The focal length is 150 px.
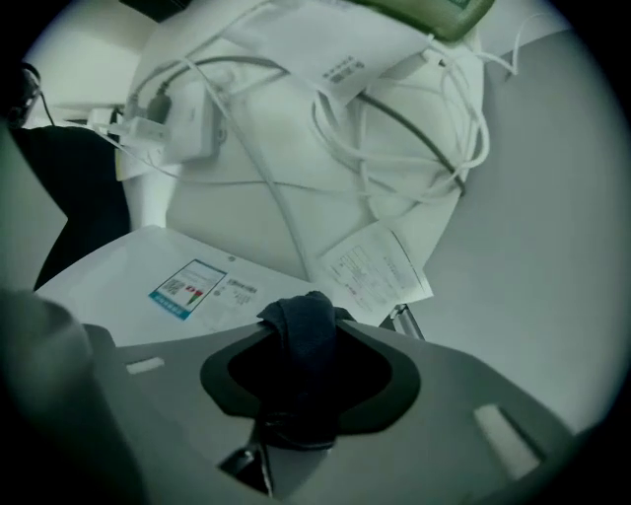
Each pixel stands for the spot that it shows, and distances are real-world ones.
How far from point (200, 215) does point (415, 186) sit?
266 mm

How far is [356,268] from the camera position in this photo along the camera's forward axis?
0.180 meters

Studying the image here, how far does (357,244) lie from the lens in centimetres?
16.7

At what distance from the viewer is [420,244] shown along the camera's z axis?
163mm

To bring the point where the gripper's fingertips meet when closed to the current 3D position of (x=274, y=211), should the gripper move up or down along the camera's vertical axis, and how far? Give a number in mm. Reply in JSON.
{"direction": "up", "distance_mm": 96}

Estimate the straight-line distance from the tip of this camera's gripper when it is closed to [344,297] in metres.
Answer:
0.107

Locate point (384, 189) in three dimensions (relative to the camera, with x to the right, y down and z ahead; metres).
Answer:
(0.074, -0.064, 0.142)

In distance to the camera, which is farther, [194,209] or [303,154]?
[194,209]

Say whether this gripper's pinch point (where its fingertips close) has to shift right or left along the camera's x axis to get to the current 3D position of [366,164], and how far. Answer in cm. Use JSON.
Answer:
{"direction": "right", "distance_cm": 5.7}

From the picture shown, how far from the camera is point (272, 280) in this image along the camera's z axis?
15.9 centimetres

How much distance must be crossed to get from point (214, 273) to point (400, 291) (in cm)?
23.2

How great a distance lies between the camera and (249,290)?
134 mm

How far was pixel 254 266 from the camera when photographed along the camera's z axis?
0.547 feet

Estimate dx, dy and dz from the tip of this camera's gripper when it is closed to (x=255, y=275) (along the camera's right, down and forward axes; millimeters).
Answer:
(-57, -25, 48)

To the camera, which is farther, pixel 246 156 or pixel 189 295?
pixel 246 156

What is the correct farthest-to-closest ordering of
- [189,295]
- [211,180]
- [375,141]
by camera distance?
[211,180] > [375,141] > [189,295]

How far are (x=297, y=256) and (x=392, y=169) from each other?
0.147 meters

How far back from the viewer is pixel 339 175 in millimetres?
141

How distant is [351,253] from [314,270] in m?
0.051

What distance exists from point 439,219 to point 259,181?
0.712 feet

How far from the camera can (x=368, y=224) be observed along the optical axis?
0.522ft

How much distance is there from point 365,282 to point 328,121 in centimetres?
19.0

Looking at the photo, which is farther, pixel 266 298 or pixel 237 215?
pixel 237 215

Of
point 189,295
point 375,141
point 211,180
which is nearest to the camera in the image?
point 189,295

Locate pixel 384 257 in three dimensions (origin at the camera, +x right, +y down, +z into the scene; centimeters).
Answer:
(8.5, 0.9, 17.0)

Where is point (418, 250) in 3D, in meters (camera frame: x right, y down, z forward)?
(0.133, 0.000, 0.166)

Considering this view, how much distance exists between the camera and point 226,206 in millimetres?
160
